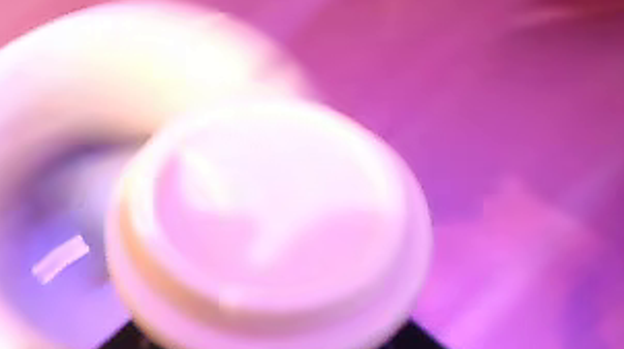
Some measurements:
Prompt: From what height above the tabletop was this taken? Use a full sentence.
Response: The camera is 258 mm above the tabletop.

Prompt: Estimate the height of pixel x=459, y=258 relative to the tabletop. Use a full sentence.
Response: Pixel x=459, y=258 is 0 mm above the tabletop.

